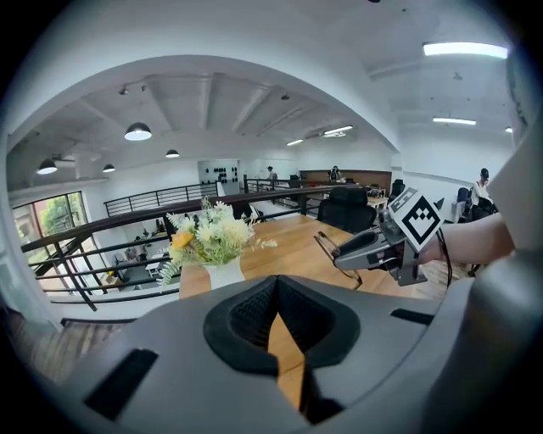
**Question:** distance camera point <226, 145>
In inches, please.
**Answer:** 227.6 inches

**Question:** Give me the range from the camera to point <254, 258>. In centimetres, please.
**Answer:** 60.0 centimetres

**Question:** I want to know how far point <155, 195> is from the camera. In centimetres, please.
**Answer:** 479.9 centimetres

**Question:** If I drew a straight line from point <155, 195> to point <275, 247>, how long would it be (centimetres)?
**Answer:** 705.2 centimetres

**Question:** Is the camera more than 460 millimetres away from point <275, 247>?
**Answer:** yes

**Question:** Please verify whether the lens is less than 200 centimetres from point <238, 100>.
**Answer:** no

